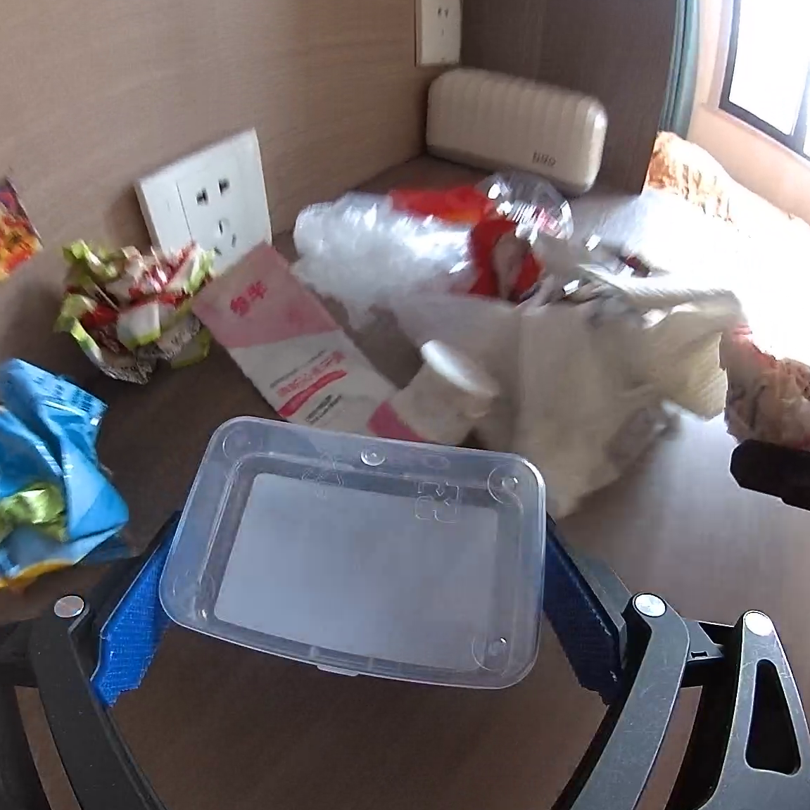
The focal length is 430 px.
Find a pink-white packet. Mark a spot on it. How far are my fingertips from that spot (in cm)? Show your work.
Where the fingertips would meet: pixel (353, 517), depth ≈ 13.1 cm
Pink-white packet: pixel (285, 342), depth ≈ 20.2 cm
Ahead = object depth − fingertip depth = 20.2 − 13.1 = 7.1 cm
Right of the fingertips ≈ -3.2 cm
Down from the fingertips ≈ -6.4 cm
Total distance = √(ahead² + right² + down²) = √(7.1² + (-3.2)² + (-6.4)²) = 10.1 cm
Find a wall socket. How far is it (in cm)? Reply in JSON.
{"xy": [211, 198], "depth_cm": 21.5}
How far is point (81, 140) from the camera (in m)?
0.141
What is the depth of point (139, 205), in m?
0.188
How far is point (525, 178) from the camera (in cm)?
24.0
